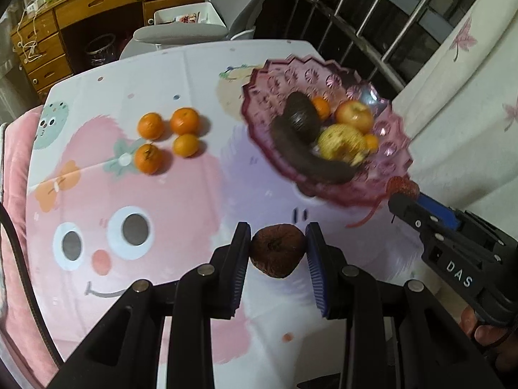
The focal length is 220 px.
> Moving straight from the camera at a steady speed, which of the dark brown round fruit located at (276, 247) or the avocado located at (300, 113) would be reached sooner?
the dark brown round fruit
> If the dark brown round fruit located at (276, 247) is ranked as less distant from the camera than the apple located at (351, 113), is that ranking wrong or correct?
correct
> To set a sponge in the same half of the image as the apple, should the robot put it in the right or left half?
right
